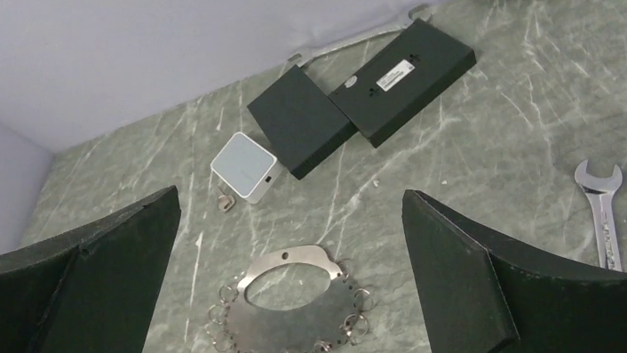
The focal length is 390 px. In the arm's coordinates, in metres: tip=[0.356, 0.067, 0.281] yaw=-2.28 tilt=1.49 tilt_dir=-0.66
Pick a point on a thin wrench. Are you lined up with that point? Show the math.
Thin wrench: pixel (599, 188)
Where the gripper would land if it went straight down: (449, 320)
Offset right in the picture ≈ 0.148 m
Offset up in the picture ≈ 0.094 m
Picture right, in the arm's axes = (cos(yaw), sin(yaw)) = (cos(-2.28), sin(-2.28)) = (-0.651, -0.759)
Picture up, in the arm's axes = (-sin(yaw), cos(yaw)) = (0.759, -0.651)
Move = offset right × picture right + offset up × picture up = 0.148 × (-0.651, -0.759) + 0.094 × (0.759, -0.651) = (-0.025, -0.174) m
Target = tip + move = (0.356, 0.067) + (-0.025, -0.174) = (0.331, -0.107) m
Length of the move = √((-0.025)² + (-0.174)²) = 0.176 m
Lined up (within 0.02 m)? 0.176 ≥ 0.02, so no
